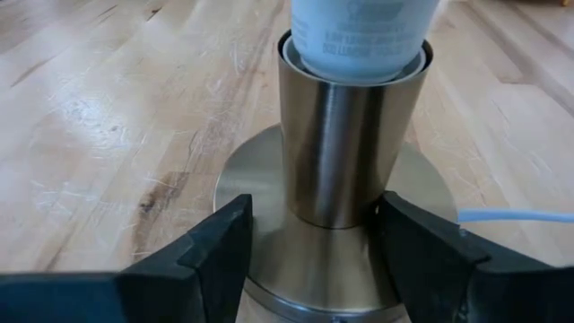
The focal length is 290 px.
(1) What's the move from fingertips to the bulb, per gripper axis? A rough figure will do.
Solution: right: 4 millimetres, up: 59 millimetres, back: 32 millimetres
